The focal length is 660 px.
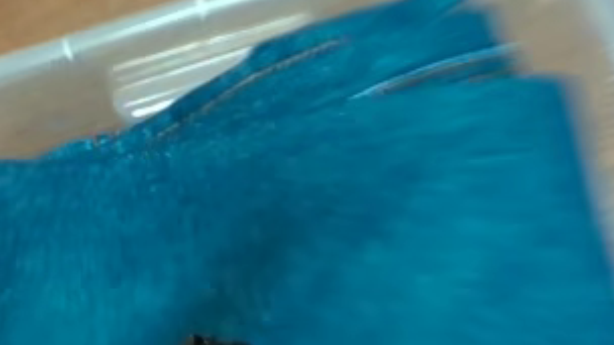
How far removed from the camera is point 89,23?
1.216 ft

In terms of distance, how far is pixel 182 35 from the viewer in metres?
0.242

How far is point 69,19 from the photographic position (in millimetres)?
371

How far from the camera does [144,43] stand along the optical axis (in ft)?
0.781

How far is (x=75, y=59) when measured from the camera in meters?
0.230

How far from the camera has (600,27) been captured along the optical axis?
387 mm
